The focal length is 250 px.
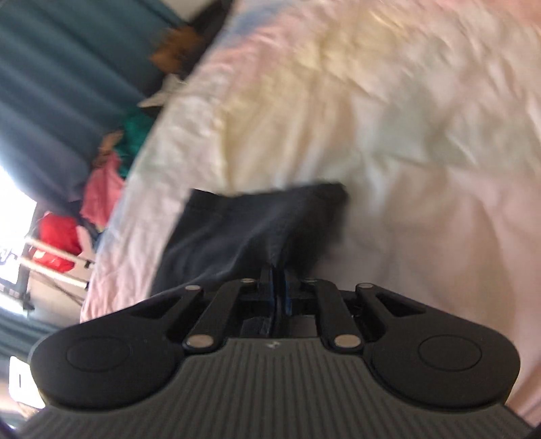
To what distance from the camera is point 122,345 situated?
50 mm

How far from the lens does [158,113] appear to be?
105.6cm

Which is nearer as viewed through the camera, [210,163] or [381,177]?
[381,177]

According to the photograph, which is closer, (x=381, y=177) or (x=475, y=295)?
(x=475, y=295)

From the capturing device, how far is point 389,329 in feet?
0.199

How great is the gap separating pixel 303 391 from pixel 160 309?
0.056 meters

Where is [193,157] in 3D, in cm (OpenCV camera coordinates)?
(-14.6, -9.7, 42.7)

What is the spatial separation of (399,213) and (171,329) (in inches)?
7.05

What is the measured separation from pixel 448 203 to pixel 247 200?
17.8 cm

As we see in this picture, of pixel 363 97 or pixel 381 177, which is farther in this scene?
pixel 363 97

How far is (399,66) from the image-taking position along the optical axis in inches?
9.51

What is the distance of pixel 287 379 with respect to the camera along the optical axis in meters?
0.047

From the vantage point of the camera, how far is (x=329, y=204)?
0.194 metres

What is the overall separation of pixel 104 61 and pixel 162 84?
0.465 metres

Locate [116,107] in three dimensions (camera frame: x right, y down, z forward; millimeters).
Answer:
(-1004, -658, 1267)

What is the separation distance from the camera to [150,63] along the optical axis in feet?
4.421

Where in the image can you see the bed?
(422, 142)

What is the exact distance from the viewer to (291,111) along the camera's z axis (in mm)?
328
